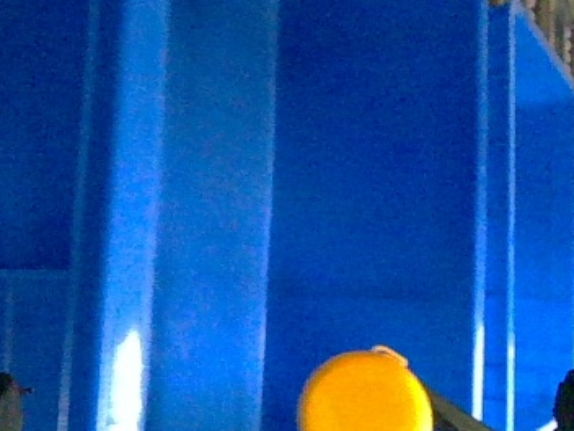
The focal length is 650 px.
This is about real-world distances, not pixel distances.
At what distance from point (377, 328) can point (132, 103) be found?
0.375 metres

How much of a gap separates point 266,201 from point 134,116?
1.268 feet

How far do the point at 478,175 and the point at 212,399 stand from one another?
26.1 centimetres

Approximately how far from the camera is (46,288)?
0.189 meters

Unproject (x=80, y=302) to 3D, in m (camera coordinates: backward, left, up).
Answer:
(-0.171, 0.056, -0.024)

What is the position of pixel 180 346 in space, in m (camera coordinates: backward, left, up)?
(-0.461, 0.077, -0.095)

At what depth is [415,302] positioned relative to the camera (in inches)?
19.95

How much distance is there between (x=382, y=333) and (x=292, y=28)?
0.921ft

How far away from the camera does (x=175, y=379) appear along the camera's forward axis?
1.490ft

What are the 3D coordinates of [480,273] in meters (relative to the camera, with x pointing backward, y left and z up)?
(-0.493, -0.140, -0.043)

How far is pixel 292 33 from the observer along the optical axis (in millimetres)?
595

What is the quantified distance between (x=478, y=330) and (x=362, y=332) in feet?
0.284

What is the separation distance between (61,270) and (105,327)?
30 millimetres

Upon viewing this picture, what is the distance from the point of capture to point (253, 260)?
0.544 metres

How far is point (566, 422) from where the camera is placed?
3.94 inches

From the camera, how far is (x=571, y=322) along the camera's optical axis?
3.126 ft

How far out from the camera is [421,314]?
0.502 metres

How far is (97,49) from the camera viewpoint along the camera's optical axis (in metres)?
0.184
